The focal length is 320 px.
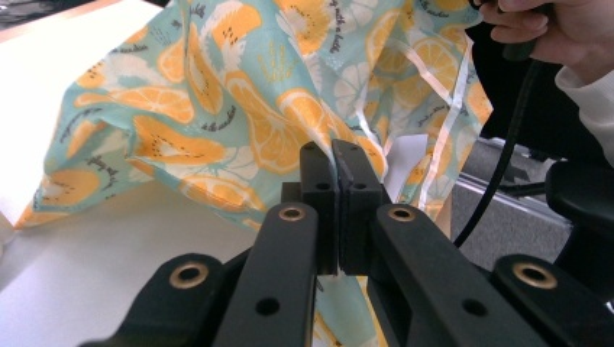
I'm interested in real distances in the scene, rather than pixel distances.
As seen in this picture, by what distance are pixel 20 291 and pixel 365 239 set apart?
9.13 inches

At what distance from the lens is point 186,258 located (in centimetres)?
6.5

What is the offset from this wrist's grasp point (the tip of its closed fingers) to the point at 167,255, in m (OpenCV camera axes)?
(-0.108, 0.065, 0.124)

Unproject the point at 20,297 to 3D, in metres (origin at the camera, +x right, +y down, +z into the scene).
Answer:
(-0.178, 0.077, 0.195)

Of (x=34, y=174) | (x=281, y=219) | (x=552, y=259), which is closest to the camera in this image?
(x=281, y=219)

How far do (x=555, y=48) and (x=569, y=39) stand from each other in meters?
0.01

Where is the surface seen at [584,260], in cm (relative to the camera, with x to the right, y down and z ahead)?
(32.6, 10.3, 36.6)

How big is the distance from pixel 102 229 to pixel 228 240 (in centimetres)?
9.4

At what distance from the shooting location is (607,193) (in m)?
0.32

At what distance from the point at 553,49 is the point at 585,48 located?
0.87 inches

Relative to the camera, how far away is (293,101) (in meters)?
0.12

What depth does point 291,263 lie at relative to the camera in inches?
2.41

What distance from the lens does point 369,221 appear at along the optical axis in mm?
84

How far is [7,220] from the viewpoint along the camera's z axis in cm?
21.4

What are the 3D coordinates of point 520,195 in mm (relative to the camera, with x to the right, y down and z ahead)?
(917, 95, 1341)

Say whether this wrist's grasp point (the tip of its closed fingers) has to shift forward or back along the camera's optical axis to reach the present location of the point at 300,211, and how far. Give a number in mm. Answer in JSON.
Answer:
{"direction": "back", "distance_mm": 28}

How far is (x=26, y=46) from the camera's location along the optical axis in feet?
1.18

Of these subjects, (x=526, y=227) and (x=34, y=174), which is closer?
(x=34, y=174)

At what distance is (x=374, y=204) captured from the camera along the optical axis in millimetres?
85

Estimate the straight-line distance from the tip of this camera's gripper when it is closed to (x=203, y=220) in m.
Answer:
0.18

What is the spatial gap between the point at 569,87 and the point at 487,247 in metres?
1.03

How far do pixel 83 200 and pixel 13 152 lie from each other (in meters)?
0.10

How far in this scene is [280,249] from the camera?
0.214 feet

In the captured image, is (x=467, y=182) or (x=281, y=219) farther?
(x=467, y=182)

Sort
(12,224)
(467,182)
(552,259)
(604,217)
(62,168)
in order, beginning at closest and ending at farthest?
1. (62,168)
2. (12,224)
3. (604,217)
4. (552,259)
5. (467,182)

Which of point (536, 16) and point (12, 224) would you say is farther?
point (536, 16)

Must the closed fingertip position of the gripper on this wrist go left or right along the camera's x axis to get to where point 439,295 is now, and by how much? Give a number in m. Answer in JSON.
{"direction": "right", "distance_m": 0.018}
